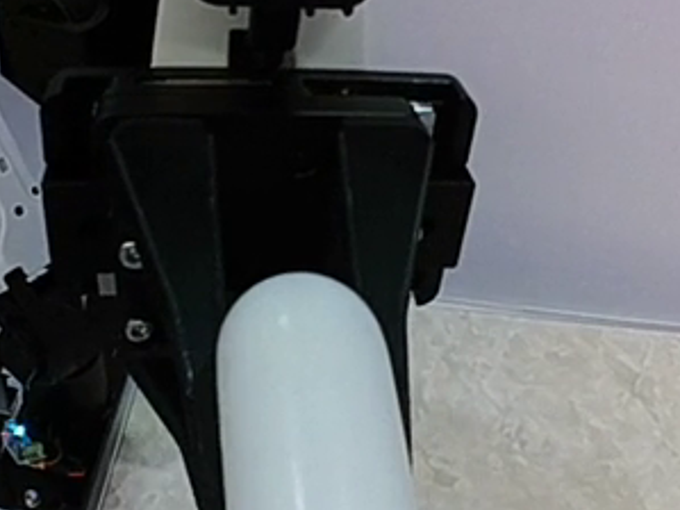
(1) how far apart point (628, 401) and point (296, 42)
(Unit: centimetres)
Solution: 55 cm
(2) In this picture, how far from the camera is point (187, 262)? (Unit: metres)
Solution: 0.13 m
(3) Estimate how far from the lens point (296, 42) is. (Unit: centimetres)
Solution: 17 cm
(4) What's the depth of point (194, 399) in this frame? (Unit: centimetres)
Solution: 12 cm
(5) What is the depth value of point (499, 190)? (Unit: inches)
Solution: 26 in
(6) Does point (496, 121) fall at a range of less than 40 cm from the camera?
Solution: no
